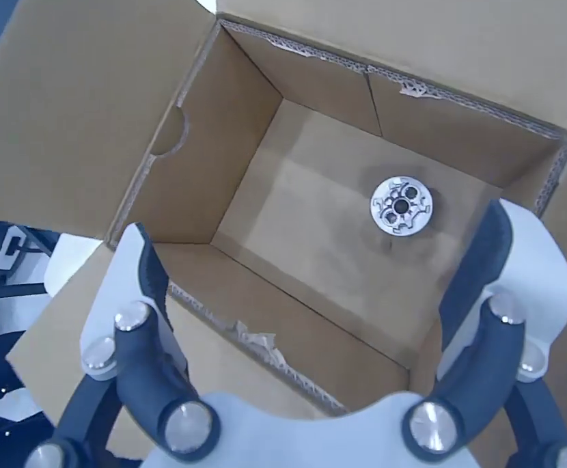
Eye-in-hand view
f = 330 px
**Quick one: depth of the box at (281, 31), in mm?**
251 millimeters

**Next: point (540, 354) or point (410, 376), which is closer to the camera?**
Point (540, 354)

**How far is point (501, 278) from where the picture was taken, in mm?**
74 millimeters

**Would point (39, 12) be farther from the viewpoint than point (215, 232)?**
No

**I'd like the distance from the camera to point (83, 421). I need it in mm.**
82 millimeters

